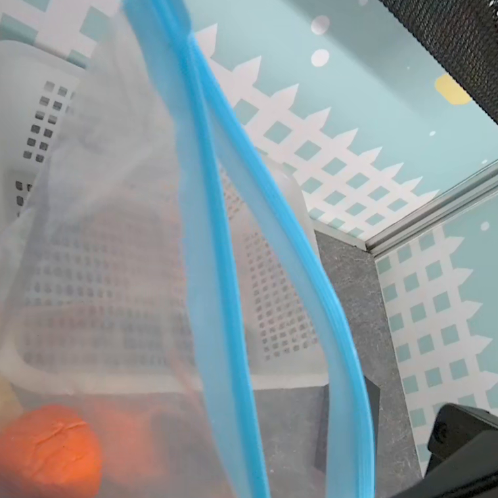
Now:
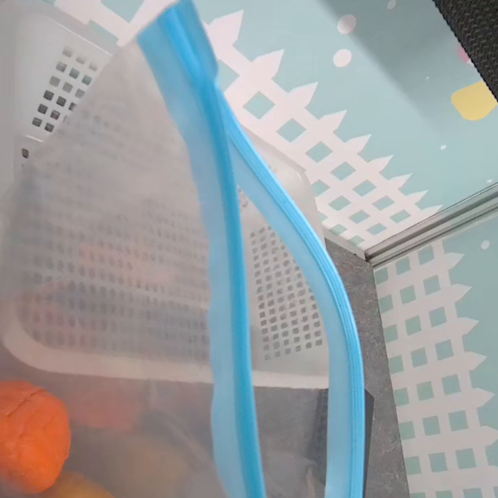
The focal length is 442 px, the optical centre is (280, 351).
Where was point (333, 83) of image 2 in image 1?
[314, 82]
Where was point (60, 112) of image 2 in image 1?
[47, 143]
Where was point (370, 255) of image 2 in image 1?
[370, 246]
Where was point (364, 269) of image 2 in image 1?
[365, 261]
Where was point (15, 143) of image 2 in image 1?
[7, 176]
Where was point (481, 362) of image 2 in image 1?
[488, 344]
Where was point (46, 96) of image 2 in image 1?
[34, 129]
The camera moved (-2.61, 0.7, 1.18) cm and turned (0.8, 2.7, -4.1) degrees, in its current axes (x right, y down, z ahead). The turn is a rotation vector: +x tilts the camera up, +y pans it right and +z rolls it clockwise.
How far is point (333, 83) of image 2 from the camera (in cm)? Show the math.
In image 1: (314, 82)
Lens distortion: small, but non-square pixels can throw off triangulation
Depth by eye ≈ 53.2 cm
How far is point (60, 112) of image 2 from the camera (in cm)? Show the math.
In image 1: (47, 143)
Lens distortion: small, but non-square pixels can throw off triangulation
Depth by eye ≈ 39.2 cm
